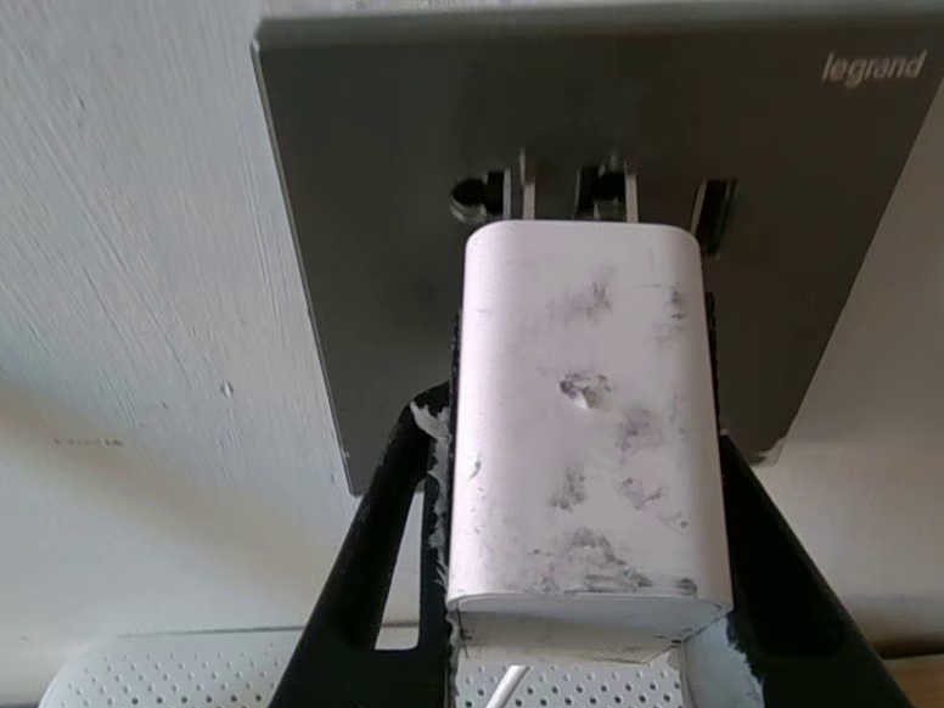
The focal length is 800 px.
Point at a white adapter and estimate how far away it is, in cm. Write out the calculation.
Position in the image: (586, 518)
Edges: (455, 440), (717, 440)
Size in pixels = 717 - 455 = 262 px
Actual size ~ 3.0 cm
Distance from the camera = focal length * actual size / size in pixels = 800 * 3.0 / 262 = 9.2 cm
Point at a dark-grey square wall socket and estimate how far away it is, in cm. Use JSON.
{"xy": [759, 95], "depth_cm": 10.0}
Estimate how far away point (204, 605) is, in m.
0.202
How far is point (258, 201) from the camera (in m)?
0.117
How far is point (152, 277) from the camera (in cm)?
12.6
